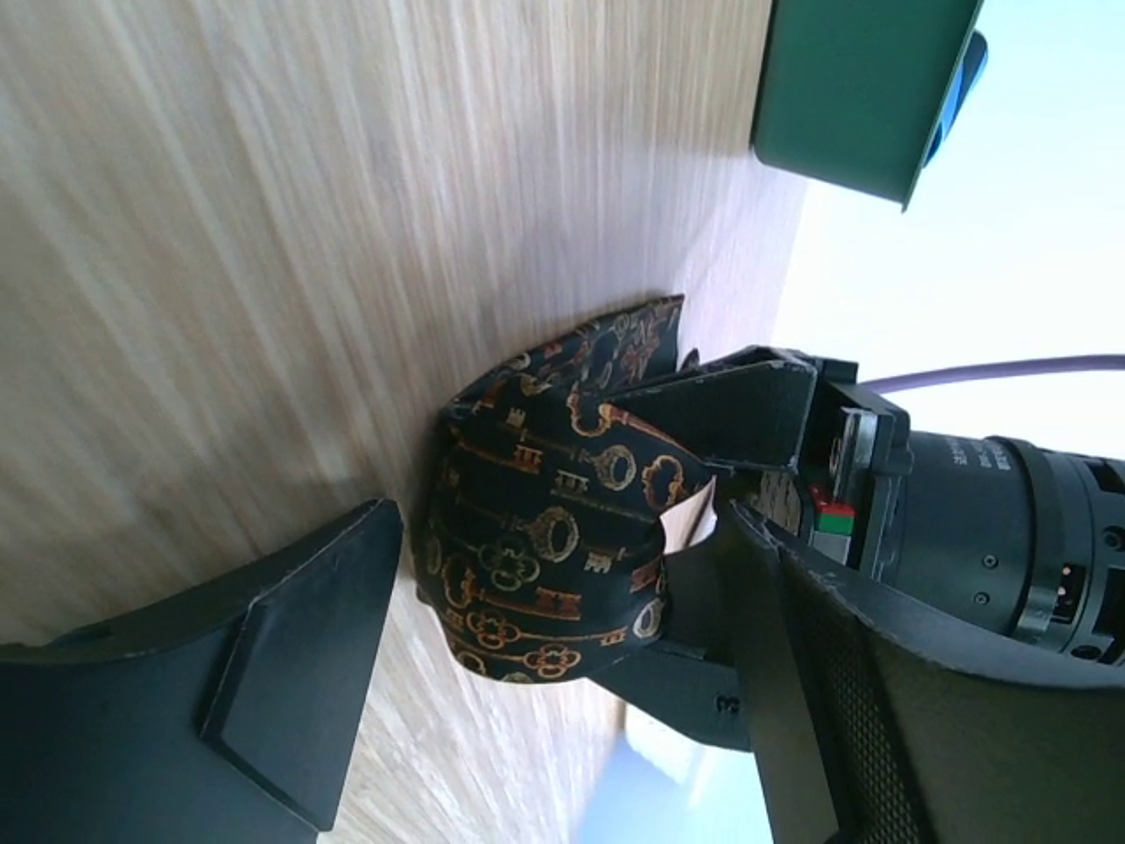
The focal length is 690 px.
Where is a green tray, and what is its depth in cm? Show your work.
Pixel: (856, 71)
Edges: (768, 47), (943, 104)
Apparent size = √((943 − 768)² + (104 − 47)²) = 184 px
True size ≈ 8.3 cm
Depth = focal length × true size ÷ apparent size = 690 × 8.3 ÷ 184 = 31.1 cm
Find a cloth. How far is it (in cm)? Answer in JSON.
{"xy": [540, 567], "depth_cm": 13.5}
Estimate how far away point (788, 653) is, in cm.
10.3
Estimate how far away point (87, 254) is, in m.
0.077
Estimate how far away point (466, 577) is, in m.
0.140
